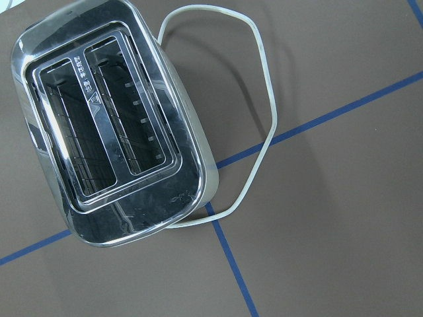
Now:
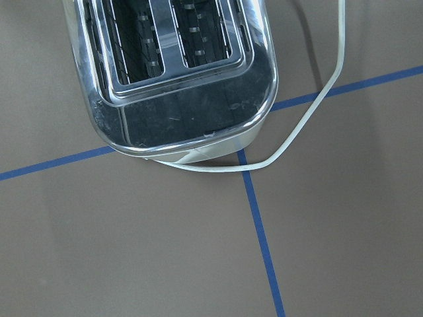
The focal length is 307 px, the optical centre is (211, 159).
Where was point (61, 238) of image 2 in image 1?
[68, 303]
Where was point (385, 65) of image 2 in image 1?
[316, 109]
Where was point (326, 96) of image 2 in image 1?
[270, 145]
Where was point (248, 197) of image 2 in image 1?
[220, 242]
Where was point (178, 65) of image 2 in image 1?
[126, 173]
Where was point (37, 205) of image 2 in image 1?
[43, 278]
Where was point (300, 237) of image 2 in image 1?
[270, 270]
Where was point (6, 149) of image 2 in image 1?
[9, 234]
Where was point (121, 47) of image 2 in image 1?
[83, 158]
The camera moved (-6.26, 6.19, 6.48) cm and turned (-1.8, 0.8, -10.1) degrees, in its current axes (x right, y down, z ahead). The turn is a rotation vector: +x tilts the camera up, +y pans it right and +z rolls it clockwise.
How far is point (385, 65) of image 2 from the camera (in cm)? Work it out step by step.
In image 1: (316, 109)
Lens distortion: small
Corrected for the turn = (316, 109) rotated by (1.8, -0.8, 10.1) degrees = (320, 118)
Disparity in x = 320 - 385 = -65 px
Pixels from centre = 320 - 211 = 109 px
Depth = (focal length · move right - pixels from centre · move ahead) / disparity = (307 · (-6.26) - 109 · 6.48) / (-65) = (-1921.82 - 706.32) / (-65) = -2628.14 / (-65) = 40.4 cm
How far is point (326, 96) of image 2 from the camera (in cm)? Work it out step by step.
In image 1: (270, 145)
Lens distortion: small
Corrected for the turn = (270, 145) rotated by (1.8, -0.8, 10.1) degrees = (268, 146)
Disparity in x = 268 - 326 = -58 px
Pixels from centre = 268 - 211 = 57 px
Depth = (focal length · move right - pixels from centre · move ahead) / disparity = (307 · (-6.26) - 57 · 6.48) / (-58) = (-1921.82 - 369.36) / (-58) = -2291.18 / (-58) = 39.5 cm
